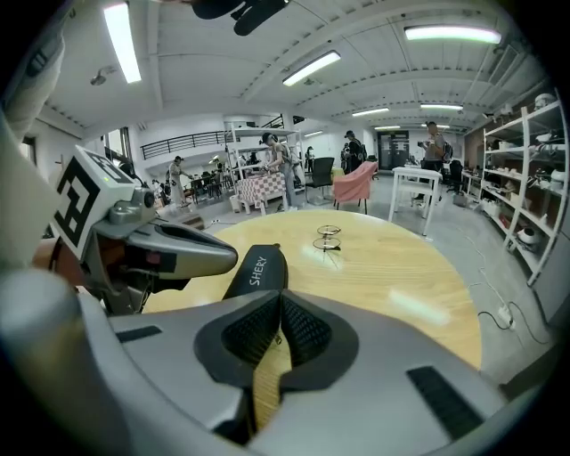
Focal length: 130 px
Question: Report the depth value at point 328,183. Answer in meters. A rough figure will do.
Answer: 2.7 m.

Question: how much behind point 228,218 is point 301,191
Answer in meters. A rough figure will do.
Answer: 1.4 m.

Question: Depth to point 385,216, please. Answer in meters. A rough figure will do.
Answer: 1.9 m.

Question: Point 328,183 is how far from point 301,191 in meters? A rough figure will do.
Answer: 1.6 m.

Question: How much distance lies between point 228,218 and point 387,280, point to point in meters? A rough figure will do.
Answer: 3.0 m.

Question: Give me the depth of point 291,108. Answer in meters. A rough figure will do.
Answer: 3.5 m.

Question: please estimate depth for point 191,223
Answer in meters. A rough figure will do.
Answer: 2.5 m.

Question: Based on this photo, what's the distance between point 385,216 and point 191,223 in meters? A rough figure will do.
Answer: 3.7 m.

